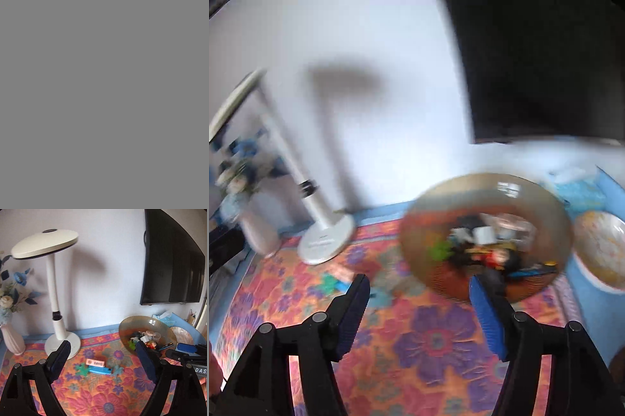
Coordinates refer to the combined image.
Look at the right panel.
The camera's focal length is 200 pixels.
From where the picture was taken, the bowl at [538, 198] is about 0.305 meters away.
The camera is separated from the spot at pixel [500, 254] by 0.266 meters.
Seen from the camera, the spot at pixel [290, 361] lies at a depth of 0.202 meters.
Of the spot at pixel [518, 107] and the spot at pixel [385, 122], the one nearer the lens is the spot at pixel [518, 107].
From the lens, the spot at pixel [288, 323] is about 0.267 meters away.
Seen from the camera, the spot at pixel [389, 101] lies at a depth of 0.359 meters.
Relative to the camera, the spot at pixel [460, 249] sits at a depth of 0.310 meters.
